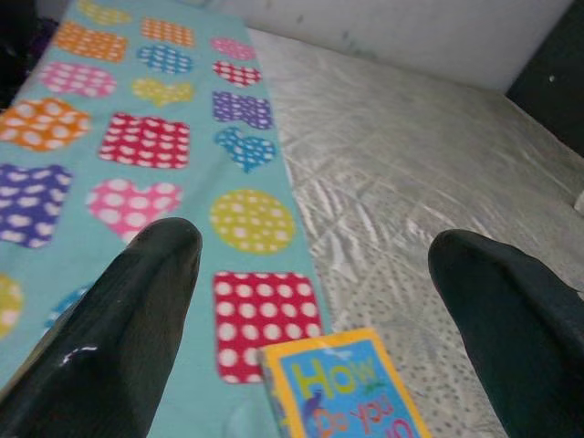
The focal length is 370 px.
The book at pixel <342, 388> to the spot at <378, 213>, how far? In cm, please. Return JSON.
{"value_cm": 35.7}
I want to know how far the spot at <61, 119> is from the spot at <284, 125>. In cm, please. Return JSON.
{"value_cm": 41.9}
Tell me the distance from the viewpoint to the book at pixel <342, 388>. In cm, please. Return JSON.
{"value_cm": 40.8}
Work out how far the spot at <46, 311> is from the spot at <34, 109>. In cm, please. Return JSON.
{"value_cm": 36.4}
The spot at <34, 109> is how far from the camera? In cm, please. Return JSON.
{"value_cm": 56.5}
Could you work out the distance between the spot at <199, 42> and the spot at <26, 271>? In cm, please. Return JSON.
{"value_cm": 78.4}
